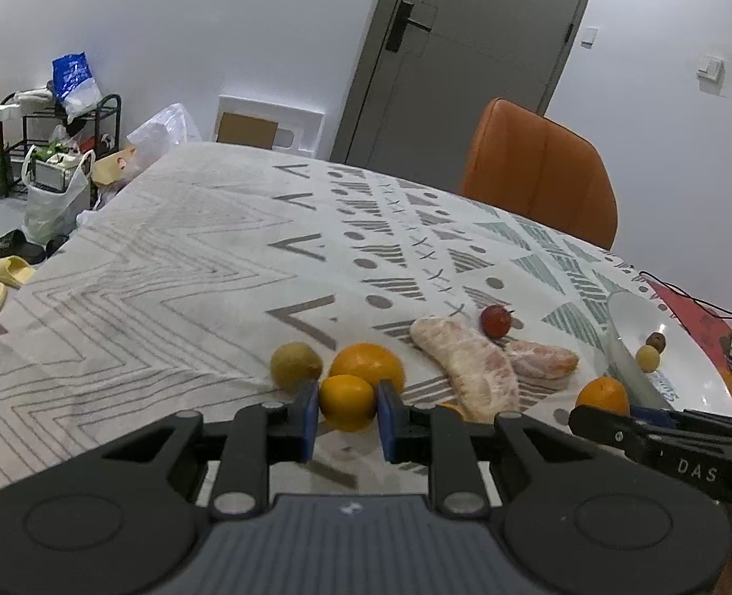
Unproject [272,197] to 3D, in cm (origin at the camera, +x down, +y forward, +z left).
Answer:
(-9.3, 35.0, 8.7)

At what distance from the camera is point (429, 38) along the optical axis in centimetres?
134.2

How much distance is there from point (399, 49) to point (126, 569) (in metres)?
1.700

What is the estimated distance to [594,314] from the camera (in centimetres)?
36.8

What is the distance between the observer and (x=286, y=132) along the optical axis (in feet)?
4.984

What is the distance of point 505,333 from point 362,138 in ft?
4.918

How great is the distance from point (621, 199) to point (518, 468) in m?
1.402

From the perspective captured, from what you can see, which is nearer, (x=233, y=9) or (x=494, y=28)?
(x=233, y=9)

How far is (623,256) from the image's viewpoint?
1.094 meters

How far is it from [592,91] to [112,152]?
2070 millimetres

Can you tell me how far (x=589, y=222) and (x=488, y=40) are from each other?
105.8 cm

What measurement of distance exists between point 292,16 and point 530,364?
1.569 m

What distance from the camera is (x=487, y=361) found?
9.18 inches

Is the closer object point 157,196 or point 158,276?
point 158,276

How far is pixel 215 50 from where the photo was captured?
127.8 cm

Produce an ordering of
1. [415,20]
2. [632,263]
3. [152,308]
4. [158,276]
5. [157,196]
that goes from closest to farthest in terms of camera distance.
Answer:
[152,308] → [158,276] → [157,196] → [632,263] → [415,20]

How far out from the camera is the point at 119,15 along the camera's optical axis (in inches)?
42.21

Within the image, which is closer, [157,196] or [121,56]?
[157,196]

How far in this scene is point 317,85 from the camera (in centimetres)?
143.4

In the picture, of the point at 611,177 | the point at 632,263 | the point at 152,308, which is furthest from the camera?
the point at 611,177

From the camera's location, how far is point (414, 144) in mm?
1627

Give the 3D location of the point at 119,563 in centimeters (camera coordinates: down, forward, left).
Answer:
(3.9, 3.8, 3.5)

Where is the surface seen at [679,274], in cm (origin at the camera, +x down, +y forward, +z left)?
(-6.4, 86.6, -91.1)
